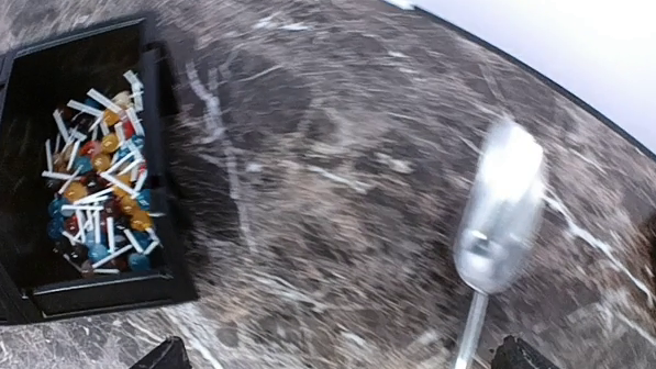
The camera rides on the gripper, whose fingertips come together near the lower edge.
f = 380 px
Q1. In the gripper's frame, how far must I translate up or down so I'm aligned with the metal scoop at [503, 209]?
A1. It's 31 millimetres down.

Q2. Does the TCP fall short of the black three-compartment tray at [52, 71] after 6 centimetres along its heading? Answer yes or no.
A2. Yes

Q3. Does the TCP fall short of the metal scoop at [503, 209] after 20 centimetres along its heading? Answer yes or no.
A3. No

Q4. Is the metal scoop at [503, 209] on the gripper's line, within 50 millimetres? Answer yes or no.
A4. No

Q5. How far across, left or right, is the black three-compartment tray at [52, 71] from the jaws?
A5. From here, 207 millimetres to the left.

